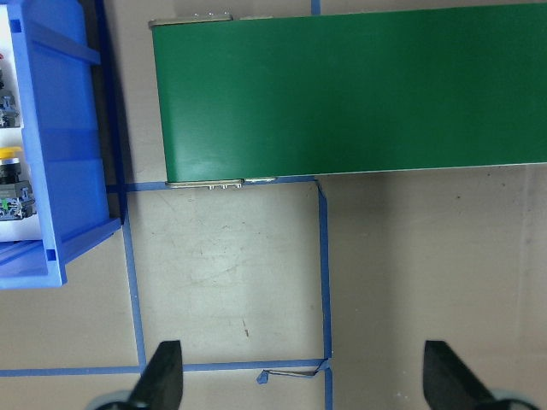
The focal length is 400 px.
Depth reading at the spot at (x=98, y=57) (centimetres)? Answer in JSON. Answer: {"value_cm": 44.2}
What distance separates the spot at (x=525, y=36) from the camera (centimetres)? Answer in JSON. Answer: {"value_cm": 37.4}
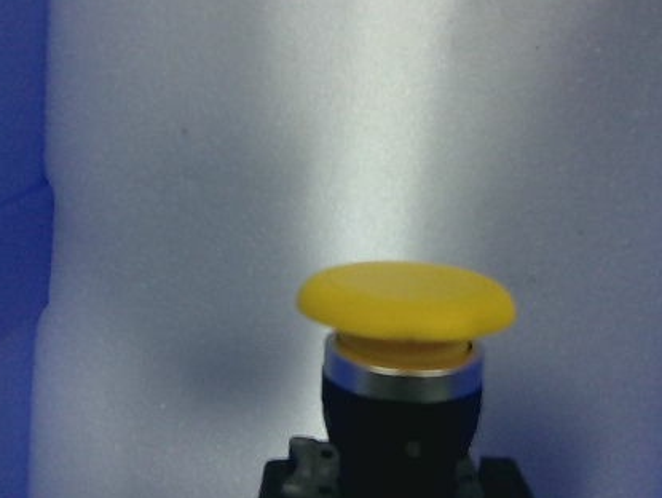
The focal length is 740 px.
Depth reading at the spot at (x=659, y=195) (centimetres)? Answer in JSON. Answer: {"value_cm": 18.6}
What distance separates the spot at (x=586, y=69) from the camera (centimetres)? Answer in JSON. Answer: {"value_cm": 17.9}
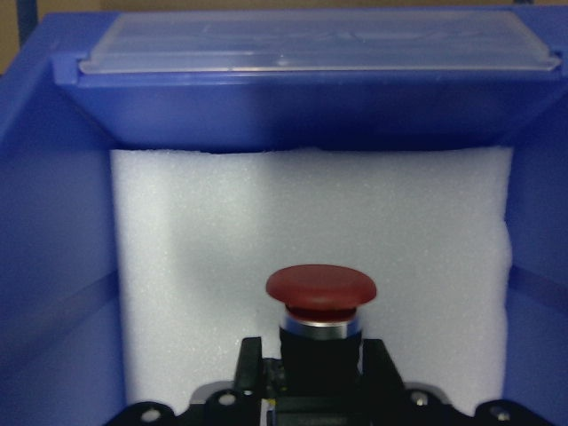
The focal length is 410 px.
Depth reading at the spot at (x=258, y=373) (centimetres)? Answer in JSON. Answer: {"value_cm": 13.7}
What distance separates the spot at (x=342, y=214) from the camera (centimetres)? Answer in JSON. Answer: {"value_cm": 18.2}
